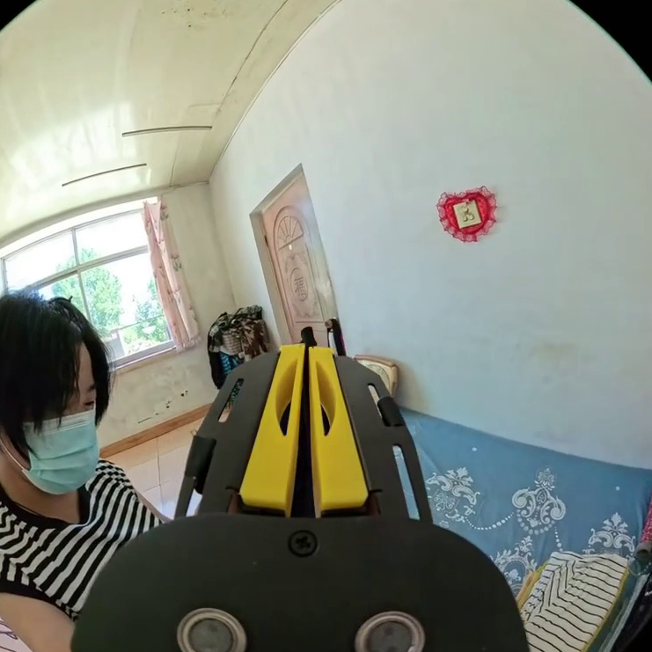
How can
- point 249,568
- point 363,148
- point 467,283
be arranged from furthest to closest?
point 363,148 → point 467,283 → point 249,568

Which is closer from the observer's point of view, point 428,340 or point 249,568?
point 249,568

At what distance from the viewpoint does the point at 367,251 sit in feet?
4.866

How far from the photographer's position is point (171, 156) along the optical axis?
7.330ft

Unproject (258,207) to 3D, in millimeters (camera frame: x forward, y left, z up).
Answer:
(2402, 690, 1271)

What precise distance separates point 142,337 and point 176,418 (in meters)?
1.279

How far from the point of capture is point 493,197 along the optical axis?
847 millimetres

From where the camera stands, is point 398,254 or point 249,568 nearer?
point 249,568

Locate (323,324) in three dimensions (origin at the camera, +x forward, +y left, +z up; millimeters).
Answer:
(2148, 23, 18)

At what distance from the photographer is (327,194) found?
158.9 cm

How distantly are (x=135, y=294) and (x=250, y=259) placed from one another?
5.983 feet

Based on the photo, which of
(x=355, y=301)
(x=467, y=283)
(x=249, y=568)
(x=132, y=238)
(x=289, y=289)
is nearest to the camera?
(x=249, y=568)

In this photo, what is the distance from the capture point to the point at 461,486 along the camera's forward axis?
0.826 m

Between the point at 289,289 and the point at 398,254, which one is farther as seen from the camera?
the point at 289,289

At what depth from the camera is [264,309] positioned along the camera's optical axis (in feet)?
9.403

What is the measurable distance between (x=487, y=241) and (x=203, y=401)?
3.698 meters

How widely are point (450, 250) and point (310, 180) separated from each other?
1163 mm

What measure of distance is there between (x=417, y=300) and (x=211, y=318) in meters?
2.935

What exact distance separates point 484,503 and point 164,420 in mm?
3732

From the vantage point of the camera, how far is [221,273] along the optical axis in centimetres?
343.4

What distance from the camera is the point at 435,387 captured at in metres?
1.327

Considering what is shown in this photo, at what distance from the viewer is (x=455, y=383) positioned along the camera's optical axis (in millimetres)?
1216

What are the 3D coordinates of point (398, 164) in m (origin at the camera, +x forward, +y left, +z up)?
(1.137, -0.390, 0.857)
